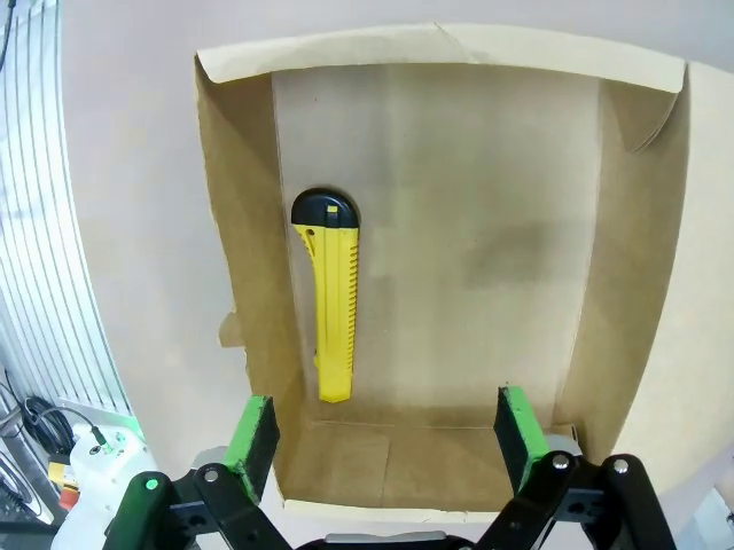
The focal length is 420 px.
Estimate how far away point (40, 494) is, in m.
0.620
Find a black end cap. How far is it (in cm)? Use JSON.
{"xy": [326, 210], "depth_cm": 21.8}
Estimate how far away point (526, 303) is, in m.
0.238
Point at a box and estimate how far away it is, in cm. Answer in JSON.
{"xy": [625, 264], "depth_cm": 17.5}
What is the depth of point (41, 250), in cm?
44.3
